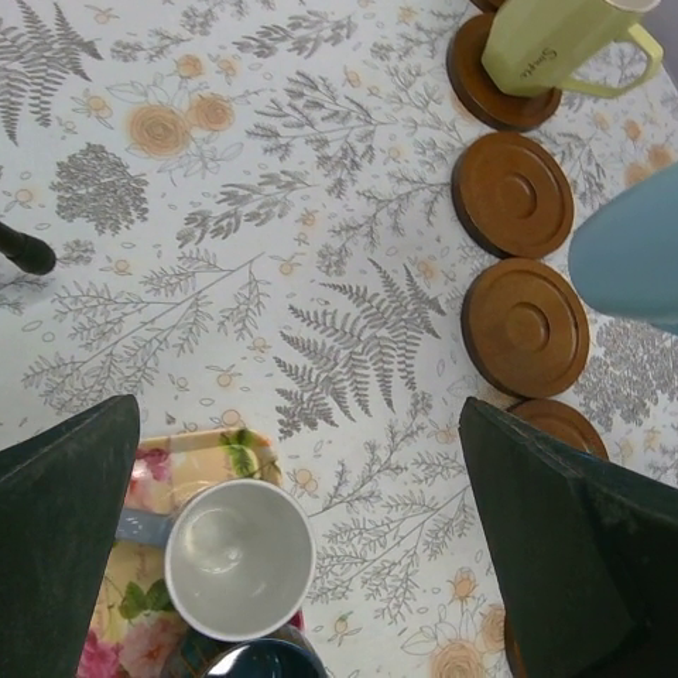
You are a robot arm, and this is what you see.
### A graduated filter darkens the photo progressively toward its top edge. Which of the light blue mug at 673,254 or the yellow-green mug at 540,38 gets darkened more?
the yellow-green mug

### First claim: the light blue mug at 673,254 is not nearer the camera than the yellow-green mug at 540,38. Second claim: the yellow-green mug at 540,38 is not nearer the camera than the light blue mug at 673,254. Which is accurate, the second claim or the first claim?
the second claim

